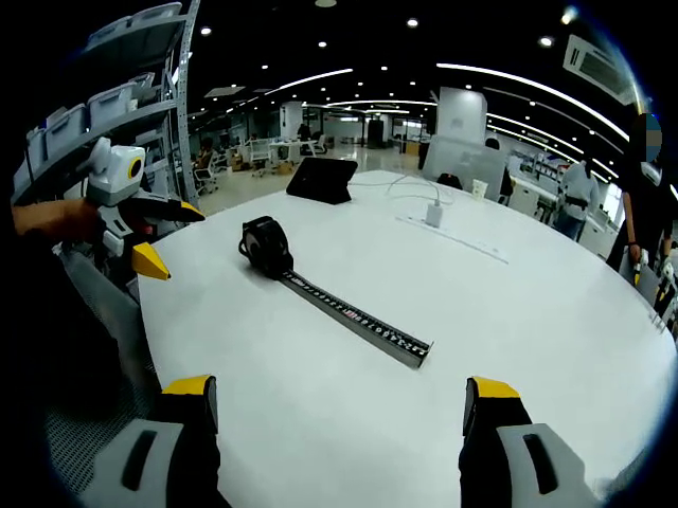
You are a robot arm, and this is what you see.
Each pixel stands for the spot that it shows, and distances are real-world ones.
Calculate the distance from point [327, 108] to point [324, 238].

5997 mm

How much distance separates the camera from point [334, 256]?

389 mm

how far apart point [334, 256] and point [518, 156]

5868 mm

how far is it point [427, 189] to point [473, 210]

221 mm

Is point [390, 93] at less than 2000 mm from the camera?

no

